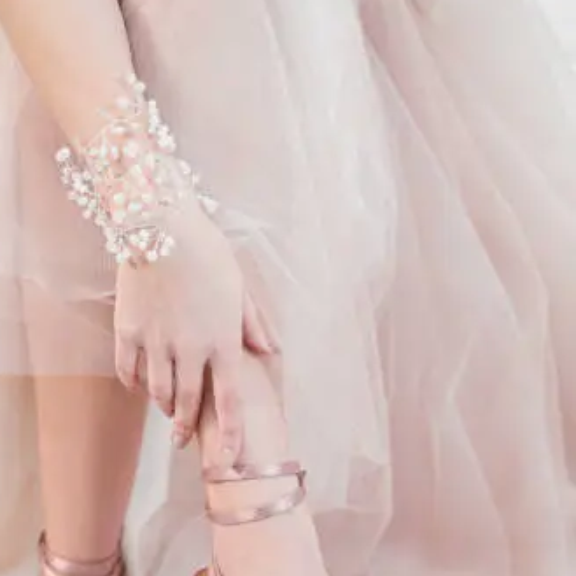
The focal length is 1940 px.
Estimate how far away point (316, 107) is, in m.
1.334
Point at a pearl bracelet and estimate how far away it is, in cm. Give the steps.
Position in the image: (132, 179)
Endpoints: (126, 79), (142, 265)
Apparent span = √((142 - 126)² + (265 - 79)²) = 187 px
True span ≈ 12.0 cm
Distance from the camera = focal length × true span / apparent span = 1940 × 12.0 / 187 = 124.5 cm
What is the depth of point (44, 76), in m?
1.254
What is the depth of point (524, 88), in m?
1.442
